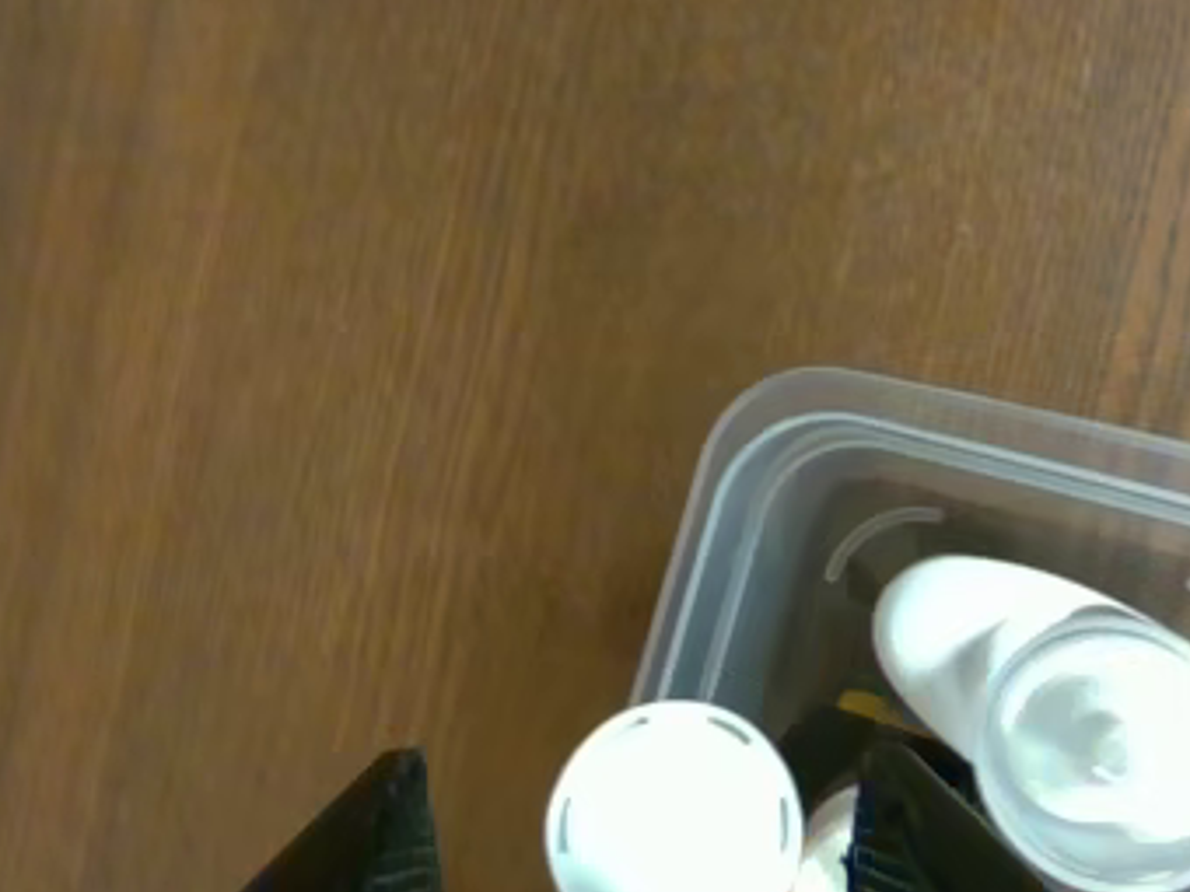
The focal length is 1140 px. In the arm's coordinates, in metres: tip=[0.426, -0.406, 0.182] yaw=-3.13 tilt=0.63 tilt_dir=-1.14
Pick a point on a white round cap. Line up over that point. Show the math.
White round cap: at (670, 827)
Going straight down, the gripper lands at: (871, 632)
Offset right in the picture ≈ -0.013 m
Offset up in the picture ≈ -0.016 m
Picture right, in the arm's axes = (cos(yaw), sin(yaw)) = (cos(-3.13), sin(-3.13)) = (-1.000, -0.012)
Picture up, in the arm's axes = (-sin(yaw), cos(yaw)) = (0.012, -1.000)
Move = offset right × picture right + offset up × picture up = -0.013 × (-1.000, -0.012) + (-0.016) × (0.012, -1.000) = (0.013, 0.016) m
Target = tip + move = (0.426, -0.406) + (0.013, 0.016) = (0.439, -0.390) m
Length of the move = √(0.013² + 0.016²) = 0.021 m
Lined up before moving (within 0.02 m)? 0.021 ≥ 0.02, so no
